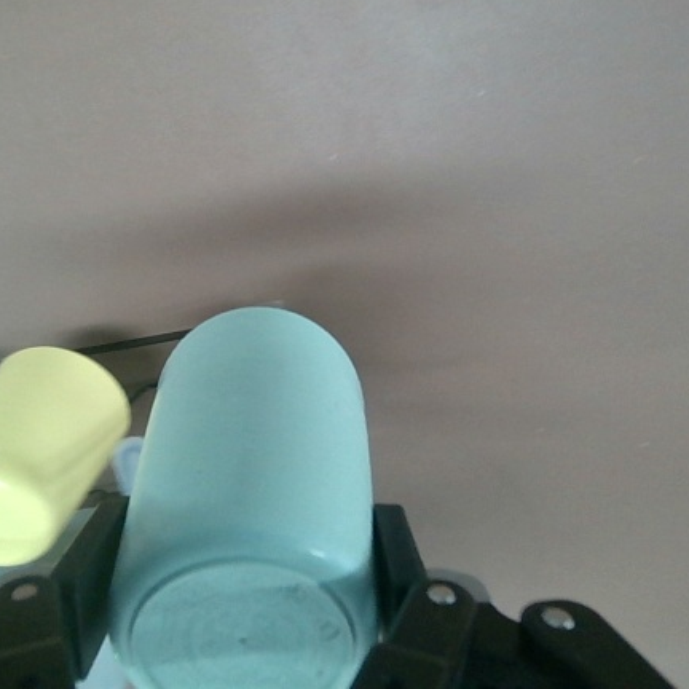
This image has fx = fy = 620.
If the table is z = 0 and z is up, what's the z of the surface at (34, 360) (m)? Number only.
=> 0.090
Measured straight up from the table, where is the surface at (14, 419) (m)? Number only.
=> 0.125
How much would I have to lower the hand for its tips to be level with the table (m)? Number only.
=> 0.234
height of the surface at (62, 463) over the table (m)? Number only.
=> 0.131
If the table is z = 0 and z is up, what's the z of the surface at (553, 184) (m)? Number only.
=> 0.000
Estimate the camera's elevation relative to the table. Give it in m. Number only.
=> 0.372
